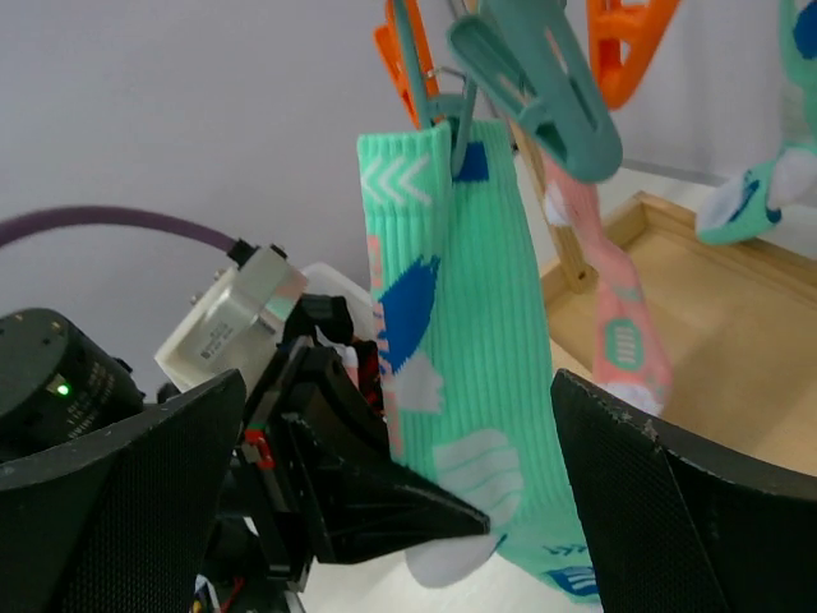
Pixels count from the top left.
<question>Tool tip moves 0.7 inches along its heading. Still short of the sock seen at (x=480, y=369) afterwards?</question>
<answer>Yep</answer>
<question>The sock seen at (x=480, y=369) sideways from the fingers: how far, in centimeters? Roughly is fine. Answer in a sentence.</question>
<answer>The horizontal offset in the image from the tool tip to the sock seen at (x=480, y=369) is 4 centimeters to the right.</answer>
